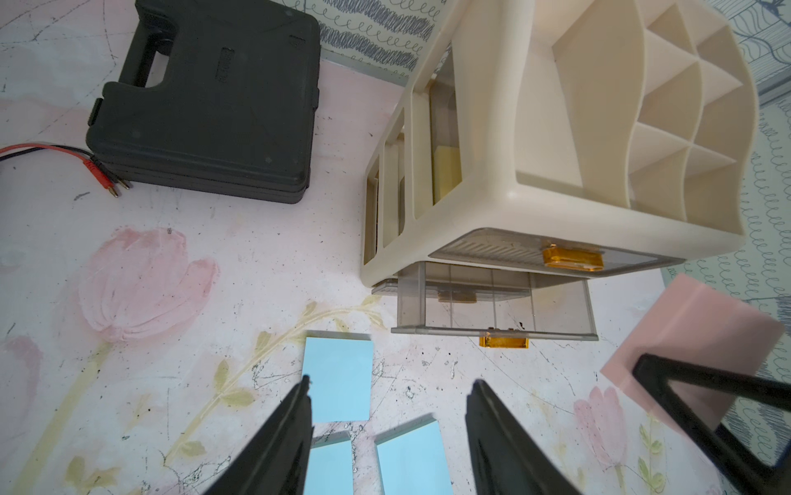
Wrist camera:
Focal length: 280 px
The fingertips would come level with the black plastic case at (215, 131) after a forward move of 9 inches.
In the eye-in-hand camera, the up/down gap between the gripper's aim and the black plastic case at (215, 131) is 2 inches up.
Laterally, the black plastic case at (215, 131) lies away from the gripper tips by 7 inches left.
